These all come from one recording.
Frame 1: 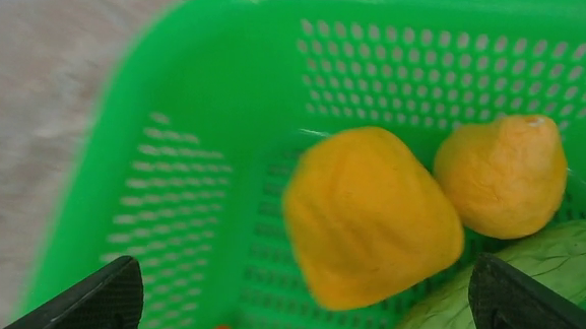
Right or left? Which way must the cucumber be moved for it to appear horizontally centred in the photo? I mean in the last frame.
left

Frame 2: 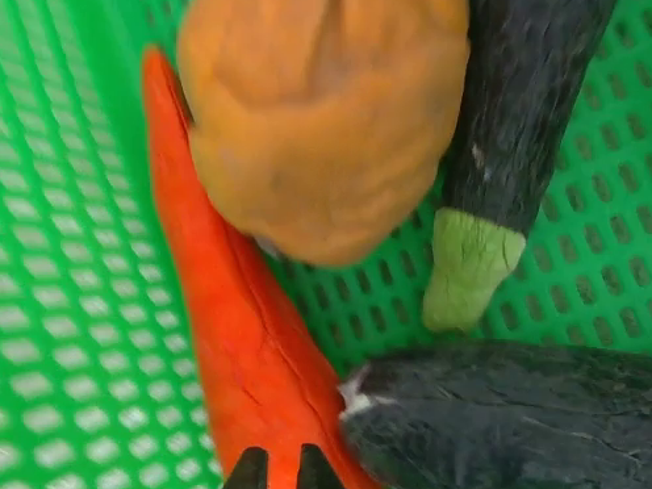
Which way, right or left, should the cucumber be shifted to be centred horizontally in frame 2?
left

